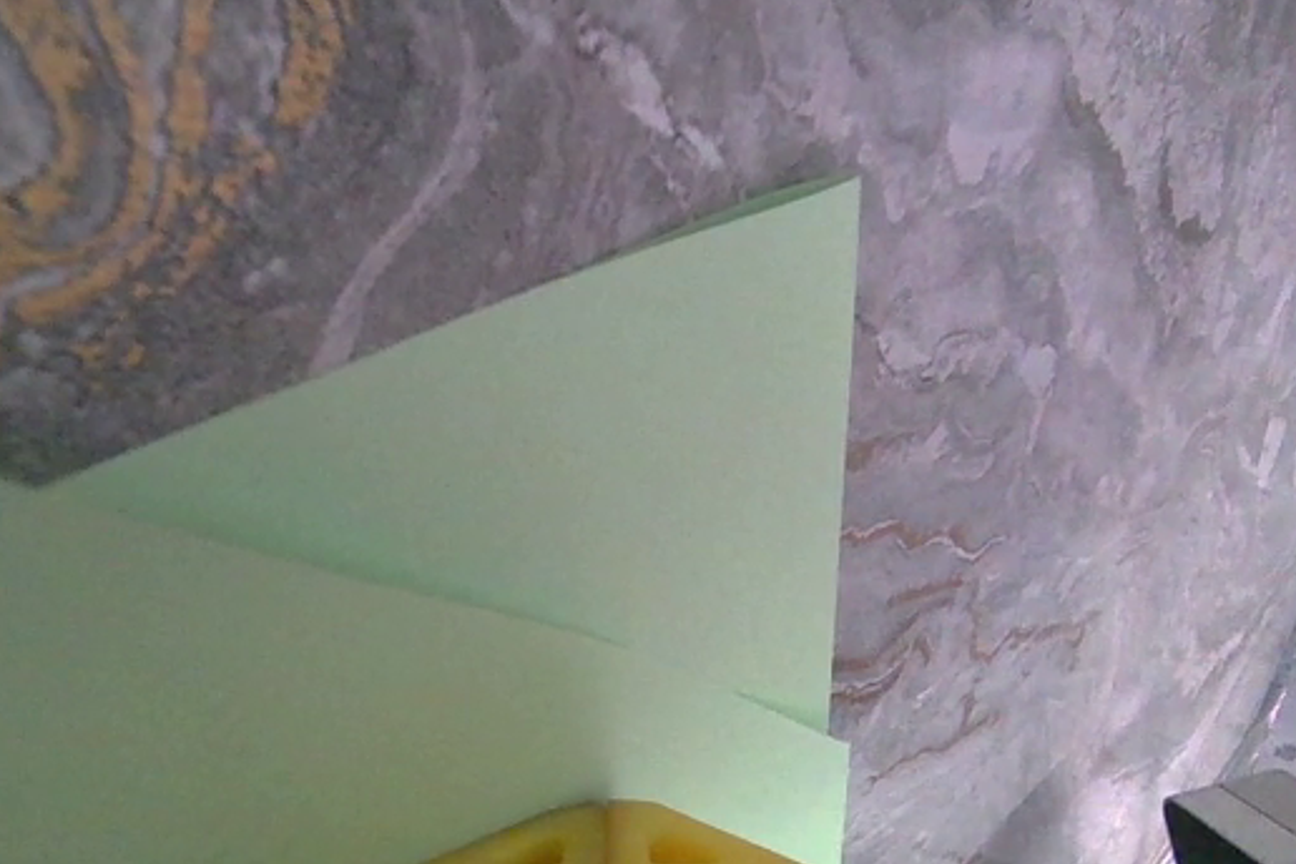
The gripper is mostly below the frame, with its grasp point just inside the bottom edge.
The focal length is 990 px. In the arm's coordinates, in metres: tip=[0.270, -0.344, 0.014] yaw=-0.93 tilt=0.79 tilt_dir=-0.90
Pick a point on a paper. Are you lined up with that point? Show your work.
Paper: pixel (521, 538)
Spot straight below the gripper: (590, 854)
Gap right in the picture ≈ -0.007 m
Gap up in the picture ≈ 0.037 m
Picture right, in the arm's axes = (cos(yaw), sin(yaw)) = (cos(-0.93), sin(-0.93)) = (0.598, -0.802)
Picture up, in the arm's axes = (-sin(yaw), cos(yaw)) = (0.802, 0.598)
Move = gap right × picture right + gap up × picture up = -0.007 × (0.598, -0.802) + 0.037 × (0.802, 0.598) = (0.025, 0.028) m
Goal = tip + move = (0.270, -0.344) + (0.025, 0.028) = (0.295, -0.316) m
Distance to move = √(0.025² + 0.028²) = 0.038 m
Lined up (within 0.02 m)? 0.038 ≥ 0.02, so no
